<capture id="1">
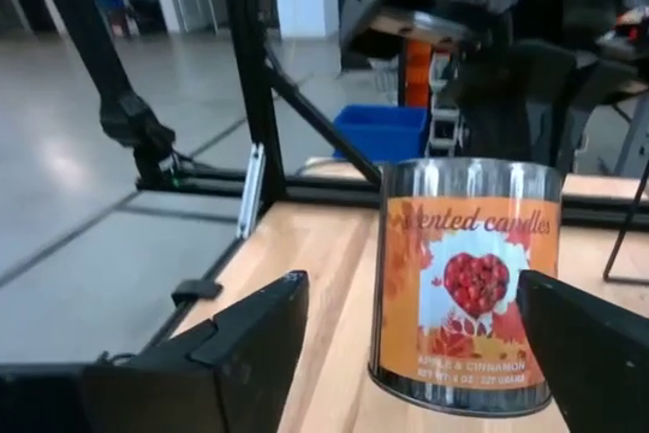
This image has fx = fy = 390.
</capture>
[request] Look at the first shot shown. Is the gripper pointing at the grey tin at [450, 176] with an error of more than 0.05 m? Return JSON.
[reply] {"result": false}
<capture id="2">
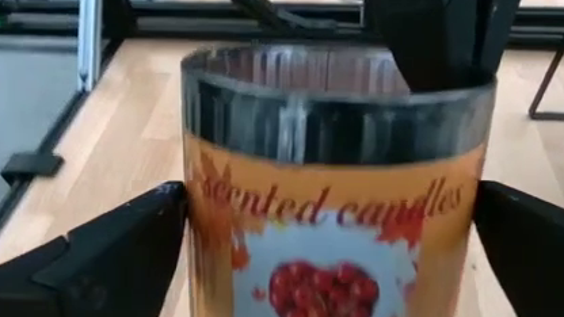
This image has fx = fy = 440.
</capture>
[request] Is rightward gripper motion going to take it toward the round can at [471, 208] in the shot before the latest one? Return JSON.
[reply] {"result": true}
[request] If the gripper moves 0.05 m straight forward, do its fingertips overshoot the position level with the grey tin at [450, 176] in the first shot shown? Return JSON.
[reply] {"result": true}
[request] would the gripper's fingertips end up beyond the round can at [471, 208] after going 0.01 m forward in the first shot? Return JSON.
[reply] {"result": false}
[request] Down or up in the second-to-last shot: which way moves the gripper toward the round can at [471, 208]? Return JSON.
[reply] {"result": "up"}
